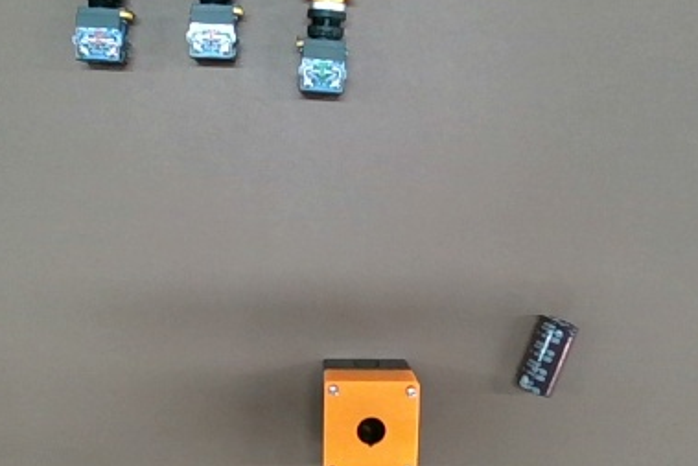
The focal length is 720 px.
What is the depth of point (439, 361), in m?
0.600
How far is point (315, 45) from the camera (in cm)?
53.7
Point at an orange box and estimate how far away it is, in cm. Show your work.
Position in the image: (369, 395)
Edge pixels: (325, 419), (418, 419)
Apparent size = 418 - 325 = 93 px
Actual size ≈ 7.1 cm
Depth = focal length * actual size / apparent size = 720 * 7.1 / 93 = 55.0 cm
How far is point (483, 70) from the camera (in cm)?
56.6
